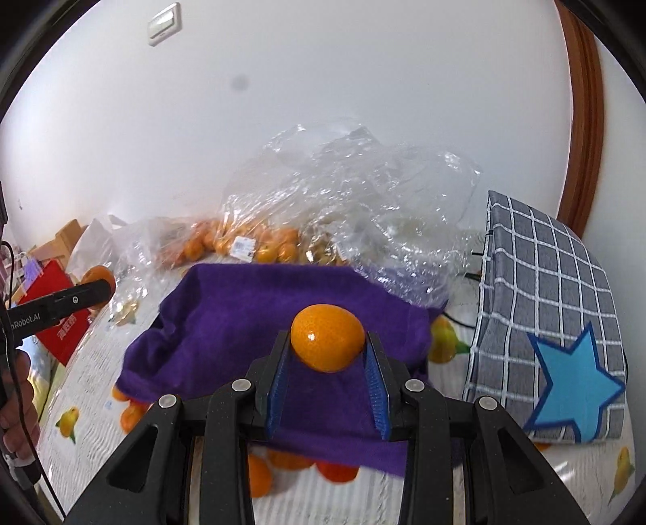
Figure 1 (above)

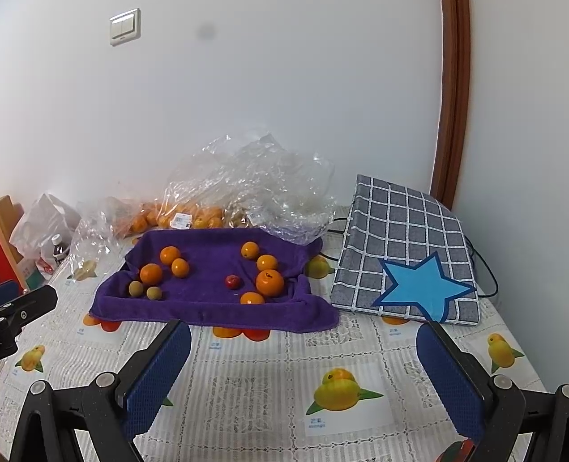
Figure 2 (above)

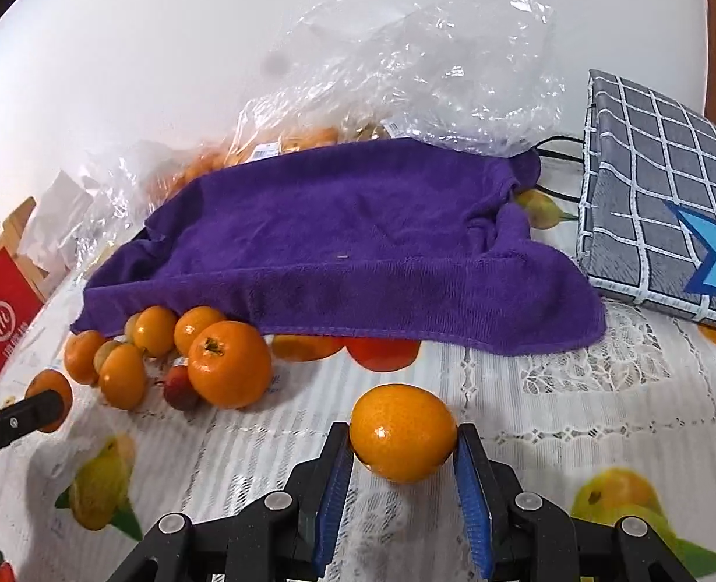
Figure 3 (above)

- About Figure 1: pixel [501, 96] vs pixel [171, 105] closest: pixel [501, 96]
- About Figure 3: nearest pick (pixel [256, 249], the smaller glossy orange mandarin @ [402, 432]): the smaller glossy orange mandarin @ [402, 432]
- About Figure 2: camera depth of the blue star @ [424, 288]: 15 in
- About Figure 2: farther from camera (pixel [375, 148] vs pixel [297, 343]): pixel [375, 148]
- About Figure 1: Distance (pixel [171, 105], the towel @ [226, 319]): 18 in
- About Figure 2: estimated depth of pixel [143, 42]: 19 in
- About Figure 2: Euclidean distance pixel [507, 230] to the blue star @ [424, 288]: 10 in
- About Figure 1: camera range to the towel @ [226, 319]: 12 in
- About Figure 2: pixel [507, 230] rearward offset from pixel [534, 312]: 4 in
